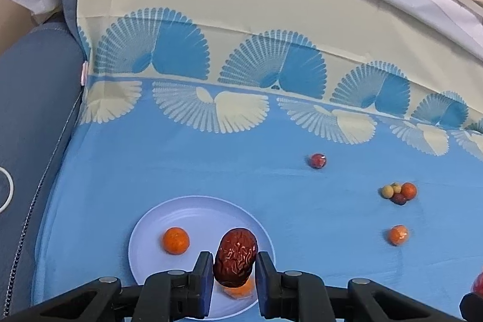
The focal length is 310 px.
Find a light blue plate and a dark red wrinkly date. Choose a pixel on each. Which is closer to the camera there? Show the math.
Light blue plate: pixel (199, 209), depth ≈ 47.6 cm
Dark red wrinkly date: pixel (237, 258), depth ≈ 14.4 cm
Compare the depths: 14.4 < 47.6
Closer to the camera: dark red wrinkly date
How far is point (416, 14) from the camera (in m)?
0.649
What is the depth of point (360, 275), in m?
0.451
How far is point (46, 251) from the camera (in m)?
0.361
